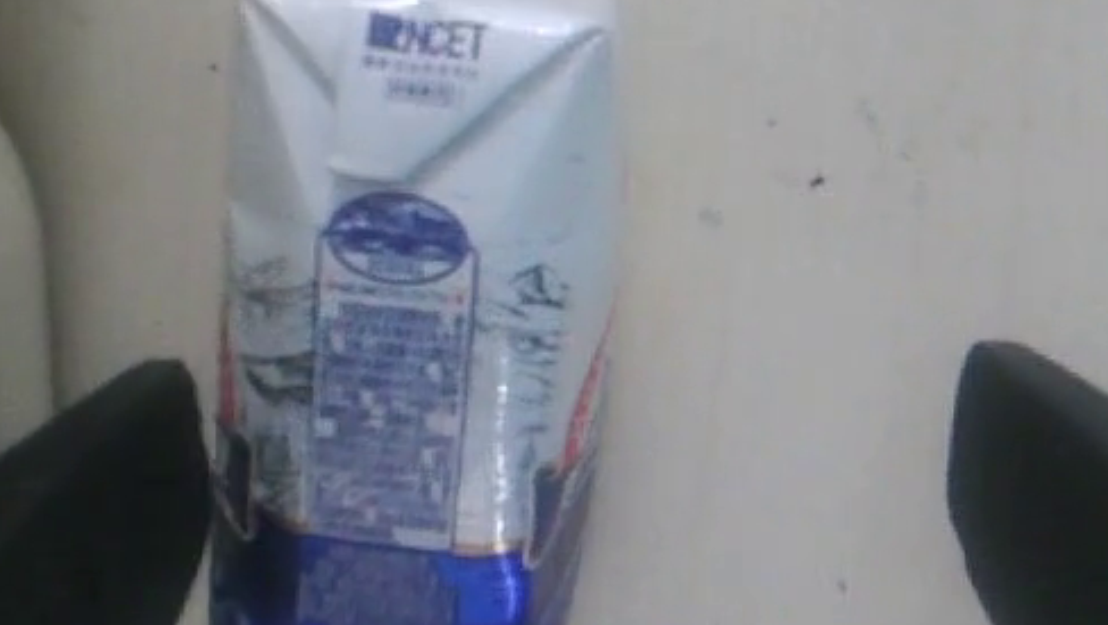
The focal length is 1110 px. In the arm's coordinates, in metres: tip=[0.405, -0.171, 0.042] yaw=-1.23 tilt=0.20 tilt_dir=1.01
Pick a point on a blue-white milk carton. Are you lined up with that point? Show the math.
Blue-white milk carton: at (416, 414)
Going straight down, the gripper lands at: (633, 341)
Gap right in the image ≈ -0.020 m
Gap up in the image ≈ 0.008 m, after correcting for the viewing angle (in raw pixels, the point is below the landing spot)
Image right, in the arm's axes = (cos(yaw), sin(yaw)) = (cos(-1.23), sin(-1.23)) = (0.334, -0.942)
Image up, in the arm's axes = (-sin(yaw), cos(yaw)) = (0.942, 0.334)
Move = gap right · image right + gap up · image up = -0.020 · (0.334, -0.942) + 0.008 · (0.942, 0.334) = (0.001, 0.022) m
New position = tip + move = (0.405, -0.171) + (0.001, 0.022) = (0.406, -0.149) m
Distance to move = √(0.001² + 0.022²) = 0.022 m
Lined up (within 0.02 m)? 0.022 ≥ 0.02, so no
